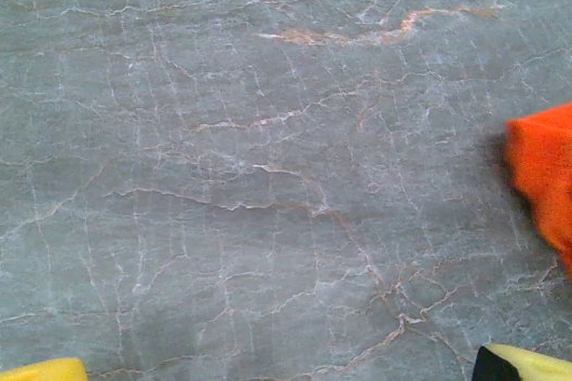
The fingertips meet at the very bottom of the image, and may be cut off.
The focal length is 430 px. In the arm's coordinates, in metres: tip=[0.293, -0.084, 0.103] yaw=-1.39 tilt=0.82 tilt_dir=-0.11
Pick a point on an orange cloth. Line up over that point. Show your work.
Orange cloth: pixel (564, 150)
Going straight down, the gripper lands at: (217, 363)
Error right in the image ≈ 0.172 m
Error up in the image ≈ 0.103 m
Image right, in the arm's axes = (cos(yaw), sin(yaw)) = (cos(-1.39), sin(-1.39)) = (0.180, -0.984)
Image up, in the arm's axes = (-sin(yaw), cos(yaw)) = (0.984, 0.180)
Move = error right · image right + error up · image up = 0.172 · (0.180, -0.984) + 0.103 · (0.984, 0.180) = (0.132, -0.151) m
New position = tip + move = (0.293, -0.084) + (0.132, -0.151) = (0.425, -0.235) m
Length of the move = √(0.132² + (-0.151)²) = 0.201 m
Lined up before moving (within 0.02 m)? 0.201 ≥ 0.02, so no
